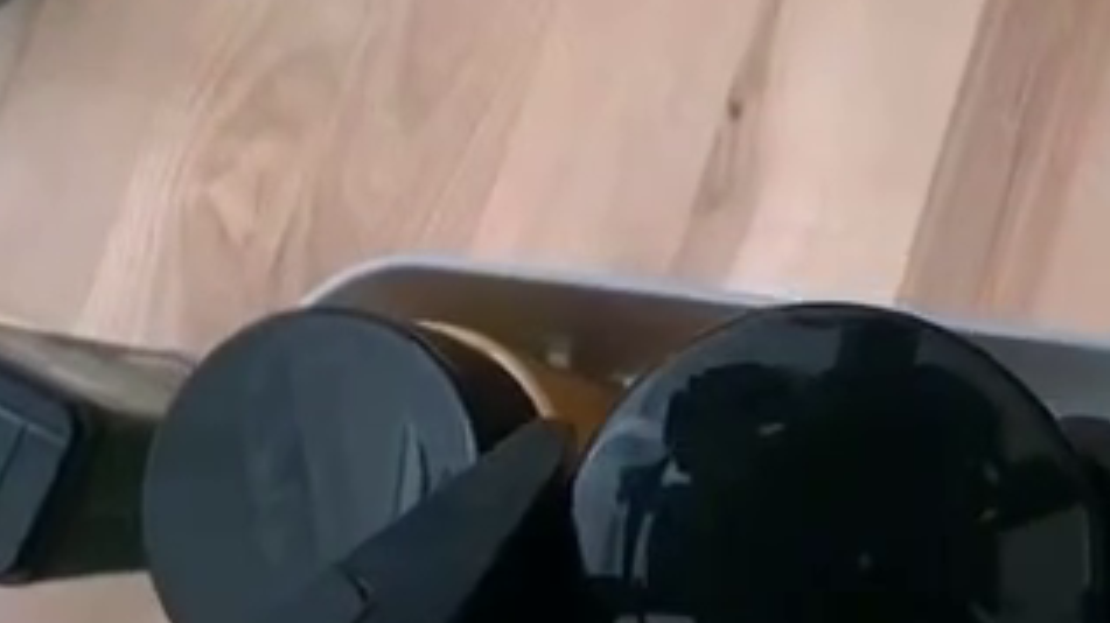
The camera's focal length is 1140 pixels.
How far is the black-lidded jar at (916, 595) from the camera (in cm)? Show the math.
Actual size ~ 3.8 cm
Endpoints: (593, 595), (1108, 595)
Size in pixels = 1108 - 593 = 515 px
Distance from the camera = focal length * actual size / size in pixels = 1140 * 3.8 / 515 = 8.4 cm
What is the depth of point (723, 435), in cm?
8.6
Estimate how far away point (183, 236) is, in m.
0.27
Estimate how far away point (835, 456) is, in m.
0.08
